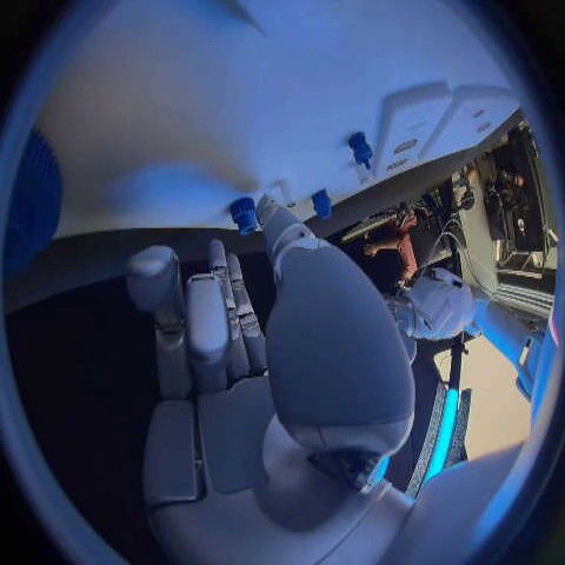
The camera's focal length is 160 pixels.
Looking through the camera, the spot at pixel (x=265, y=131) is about 2.7 inches away.
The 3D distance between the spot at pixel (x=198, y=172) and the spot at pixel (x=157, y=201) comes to 1.2 inches.
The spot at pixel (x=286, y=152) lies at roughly 3.6 inches from the camera.
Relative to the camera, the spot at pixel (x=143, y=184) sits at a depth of 2.3 inches.
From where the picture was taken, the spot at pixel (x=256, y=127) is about 2.5 inches away.
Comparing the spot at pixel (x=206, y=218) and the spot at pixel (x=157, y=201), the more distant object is the spot at pixel (x=206, y=218).
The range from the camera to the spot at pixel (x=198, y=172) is 3.0 inches.
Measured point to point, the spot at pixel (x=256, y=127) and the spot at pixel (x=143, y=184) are 2.5 inches apart.
